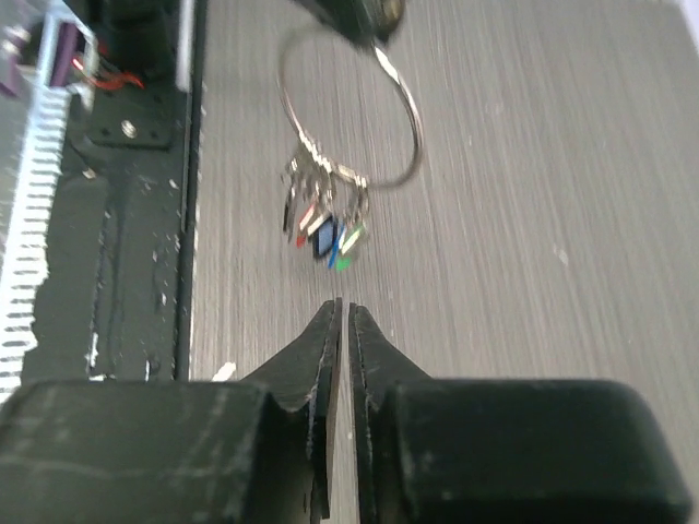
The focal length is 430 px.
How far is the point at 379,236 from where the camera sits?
414 millimetres

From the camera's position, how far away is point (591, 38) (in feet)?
1.91

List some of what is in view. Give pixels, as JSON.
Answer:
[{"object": "keyring", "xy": [413, 120]}, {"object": "keys", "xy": [324, 227]}]

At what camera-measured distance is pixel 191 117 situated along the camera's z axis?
41.0cm

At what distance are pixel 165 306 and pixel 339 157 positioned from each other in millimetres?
215

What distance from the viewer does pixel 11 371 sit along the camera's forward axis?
31.1 cm

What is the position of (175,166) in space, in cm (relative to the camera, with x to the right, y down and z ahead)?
(-16.0, -8.7, 38.8)

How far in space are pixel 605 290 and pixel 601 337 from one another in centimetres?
5.3

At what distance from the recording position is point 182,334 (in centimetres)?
34.7

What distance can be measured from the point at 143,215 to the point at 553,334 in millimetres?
401

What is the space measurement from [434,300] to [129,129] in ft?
1.05

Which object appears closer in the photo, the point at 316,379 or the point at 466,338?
the point at 316,379

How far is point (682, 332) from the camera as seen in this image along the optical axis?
18.14 inches

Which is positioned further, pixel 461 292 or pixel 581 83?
pixel 581 83

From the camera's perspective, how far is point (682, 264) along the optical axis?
0.49 m

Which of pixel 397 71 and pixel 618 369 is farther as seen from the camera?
pixel 397 71

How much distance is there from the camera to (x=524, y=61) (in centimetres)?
53.7

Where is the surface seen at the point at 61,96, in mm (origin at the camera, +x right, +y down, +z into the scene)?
(-263, -150, 384)
